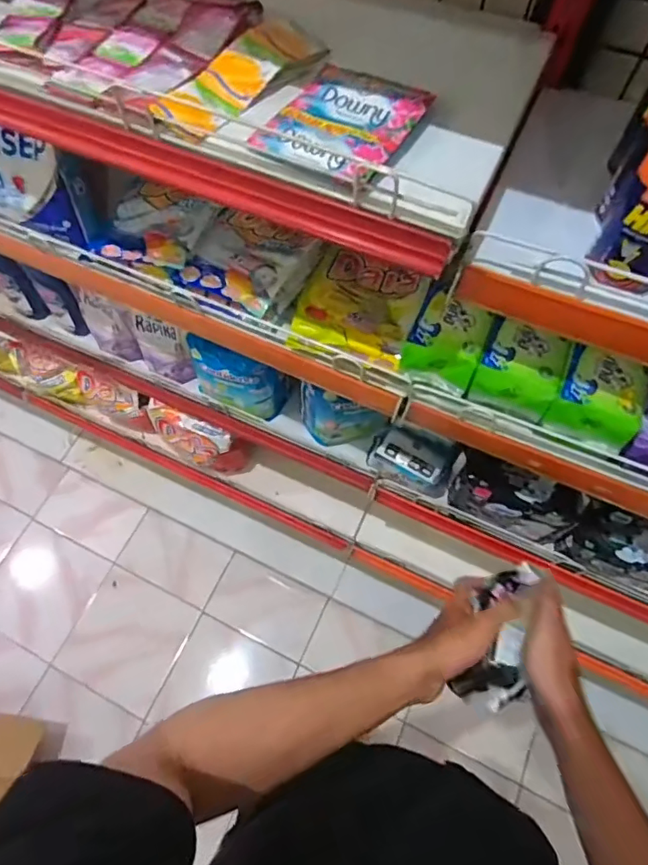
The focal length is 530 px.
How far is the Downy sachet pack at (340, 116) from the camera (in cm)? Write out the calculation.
Edge pixels: (247, 142), (433, 98)
Actual size ≈ 17.1 cm
Size in pixels = √((433 − 247)² + (142 − 98)²) = 191 px
Depth = focal length × actual size / size in pixels = 530 × 17.1 / 191 = 47.5 cm
